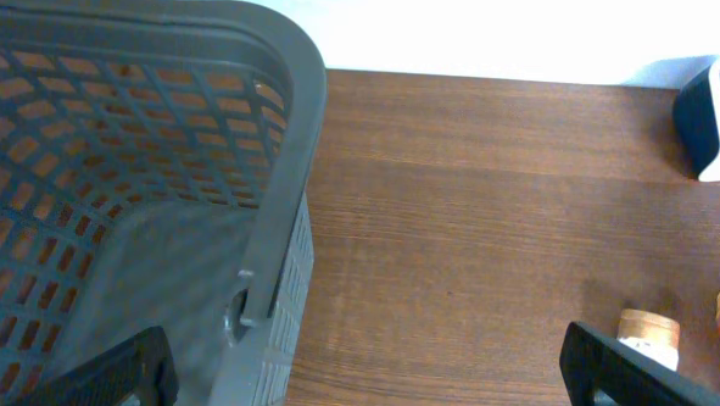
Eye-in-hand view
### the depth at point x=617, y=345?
about 7.6 centimetres

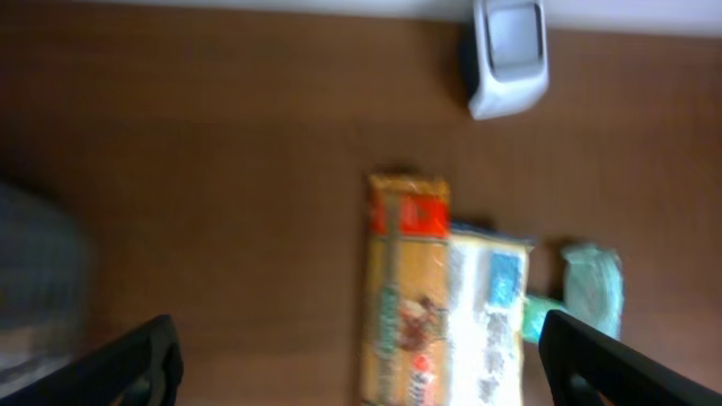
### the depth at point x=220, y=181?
about 43.1 centimetres

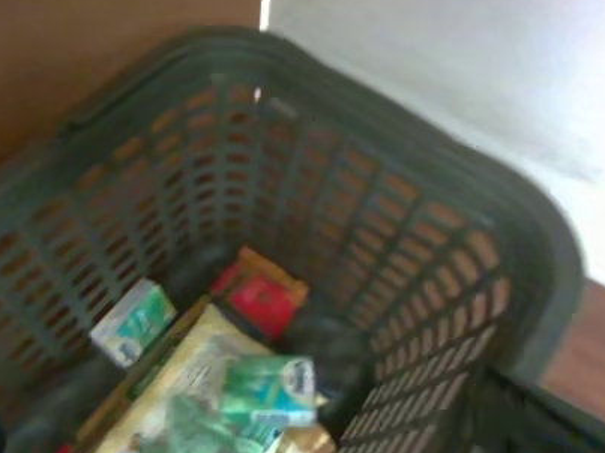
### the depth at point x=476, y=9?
about 48.5 centimetres

